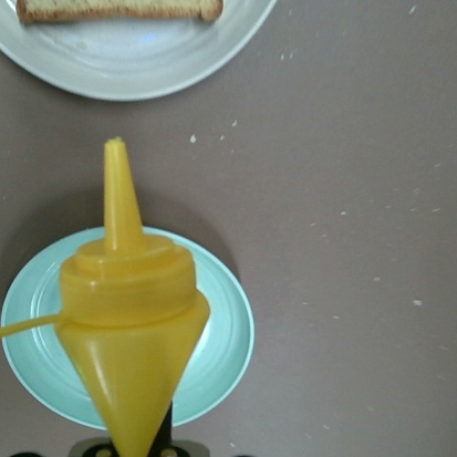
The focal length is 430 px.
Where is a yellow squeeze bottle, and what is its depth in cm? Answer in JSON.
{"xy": [134, 315], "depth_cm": 11.1}
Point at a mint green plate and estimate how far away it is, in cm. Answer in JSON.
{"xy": [40, 364], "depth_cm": 35.9}
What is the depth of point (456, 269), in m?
0.35
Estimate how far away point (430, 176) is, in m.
0.32
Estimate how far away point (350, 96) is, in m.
0.29
